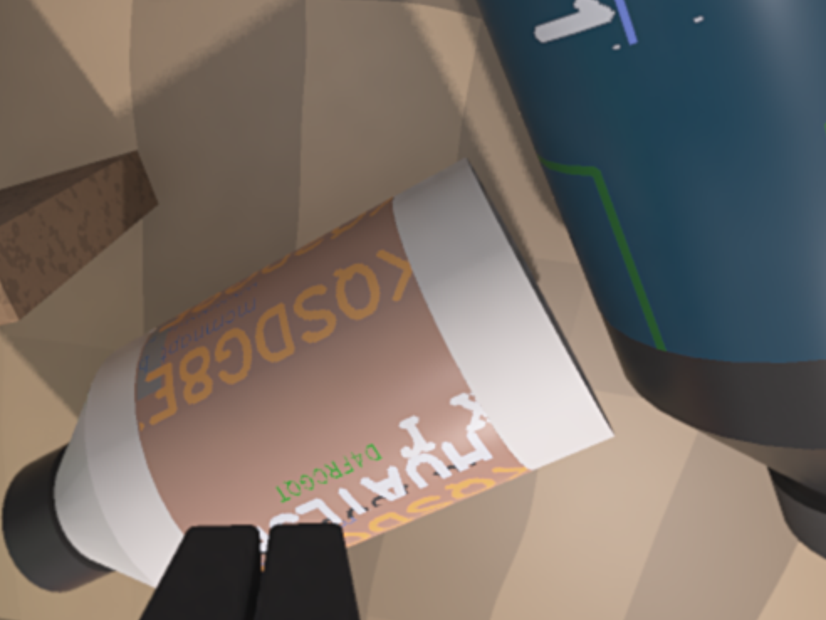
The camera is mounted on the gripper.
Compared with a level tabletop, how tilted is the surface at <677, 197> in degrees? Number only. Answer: 43
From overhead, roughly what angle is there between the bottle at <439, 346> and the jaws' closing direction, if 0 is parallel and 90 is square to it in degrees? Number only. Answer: 30
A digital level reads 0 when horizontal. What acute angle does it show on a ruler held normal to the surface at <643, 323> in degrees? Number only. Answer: 26
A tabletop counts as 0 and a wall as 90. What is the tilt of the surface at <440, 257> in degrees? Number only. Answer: 49
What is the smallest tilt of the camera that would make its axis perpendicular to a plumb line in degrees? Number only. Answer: 64
